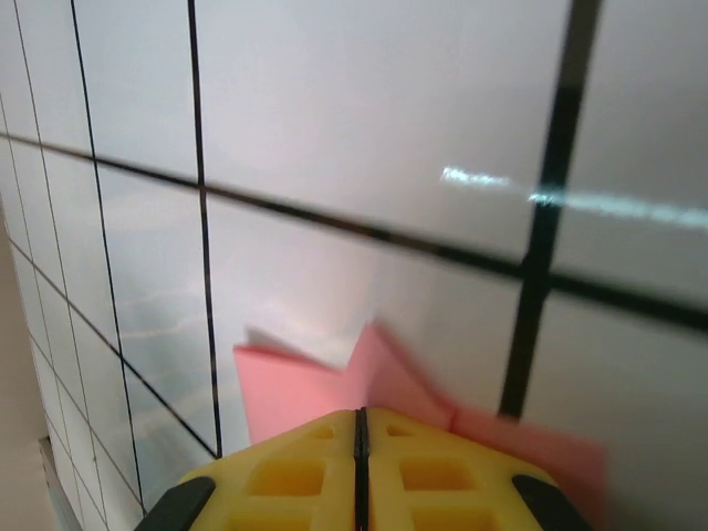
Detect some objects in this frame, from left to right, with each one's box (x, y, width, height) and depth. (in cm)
pink sticky note: [235, 347, 107, 97]; 11.8 cm
pink sticky note: [344, 324, 110, 105]; 9.1 cm

